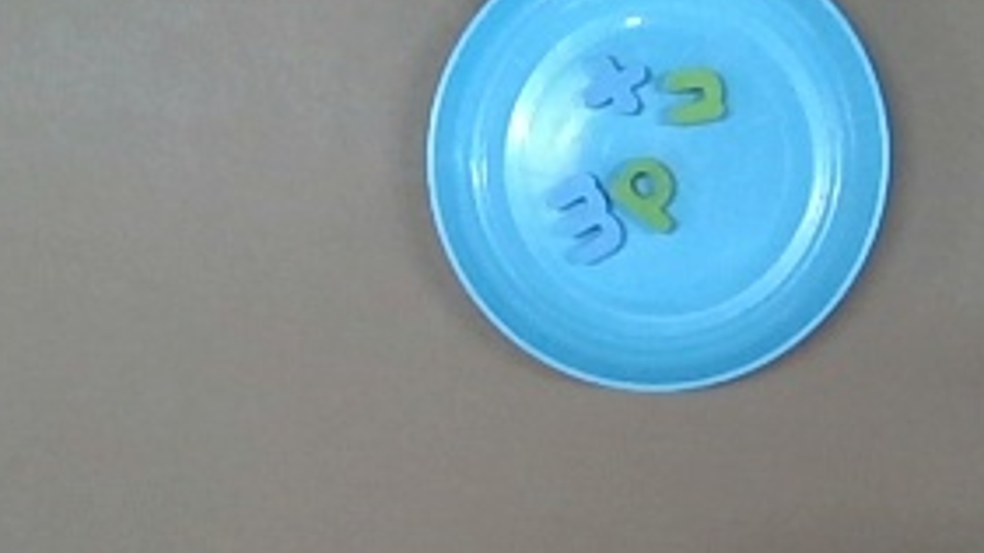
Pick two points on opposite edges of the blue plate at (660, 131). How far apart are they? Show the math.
Real size ≈ 19.8 cm
Edge pixels: (428, 159), (887, 159)
Size in the image = 887 - 428 = 459 px
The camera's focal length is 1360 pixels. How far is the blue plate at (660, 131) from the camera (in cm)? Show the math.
Distance from the camera = focal length · real size / size in the image = 1360 · 19.8 / 459 = 58.7 cm
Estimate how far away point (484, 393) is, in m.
0.633
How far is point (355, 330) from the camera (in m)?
0.631
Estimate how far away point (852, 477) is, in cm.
63.1
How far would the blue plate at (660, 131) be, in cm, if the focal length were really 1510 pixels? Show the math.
Distance from the camera = focal length · real size / size in the image = 1510 · 19.8 / 459 = 65.1 cm
